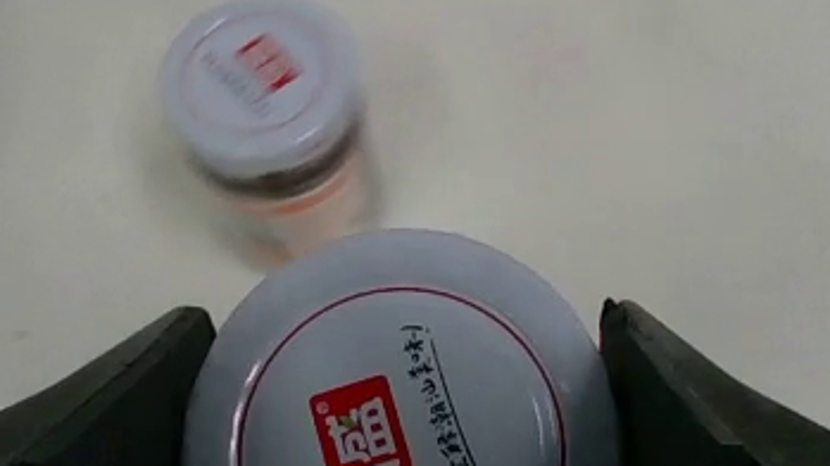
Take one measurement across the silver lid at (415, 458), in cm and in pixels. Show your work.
Real size ≈ 5.5 cm
Opposite edges: (184, 458), (617, 458)
Apparent size = 617 - 184 = 433 px
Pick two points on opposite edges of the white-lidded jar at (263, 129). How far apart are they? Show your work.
Real size ≈ 5.5 cm
Opposite edges: (194, 160), (362, 86)
Apparent size = sqrt((362 - 194)^2 + (160 - 86)^2) = 184 px
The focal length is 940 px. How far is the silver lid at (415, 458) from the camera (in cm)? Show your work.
Distance = focal length * real size / apparent size = 940 * 5.5 / 433 = 11.9 cm
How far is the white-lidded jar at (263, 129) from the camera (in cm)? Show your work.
Distance = focal length * real size / apparent size = 940 * 5.5 / 184 = 28.1 cm
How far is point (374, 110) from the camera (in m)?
0.39
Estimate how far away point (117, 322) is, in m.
0.35
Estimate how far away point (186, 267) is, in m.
0.36
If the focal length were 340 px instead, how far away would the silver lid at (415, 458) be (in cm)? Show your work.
Distance = focal length * real size / apparent size = 340 * 5.5 / 433 = 4.3 cm
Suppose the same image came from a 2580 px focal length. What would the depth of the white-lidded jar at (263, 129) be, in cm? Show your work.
Distance = focal length * real size / apparent size = 2580 * 5.5 / 184 = 77.1 cm
